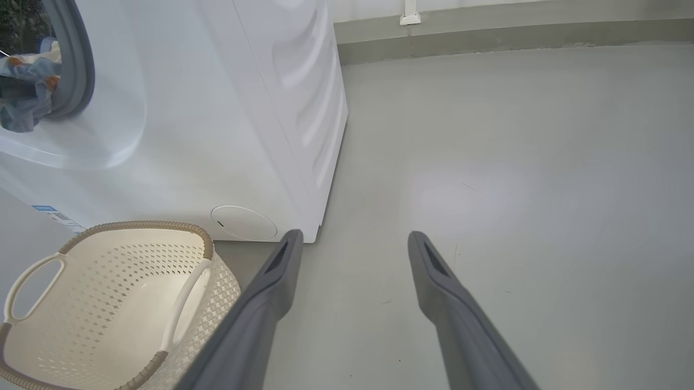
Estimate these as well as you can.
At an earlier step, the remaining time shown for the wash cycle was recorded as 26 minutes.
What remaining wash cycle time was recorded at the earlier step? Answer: 26 minutes
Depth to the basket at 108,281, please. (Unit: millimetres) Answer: 439 millimetres
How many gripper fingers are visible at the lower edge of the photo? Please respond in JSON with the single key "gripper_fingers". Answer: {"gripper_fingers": 2}
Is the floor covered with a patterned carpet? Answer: No, the floor is a plain, smooth grey surface.
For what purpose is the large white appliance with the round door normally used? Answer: Washing laundry
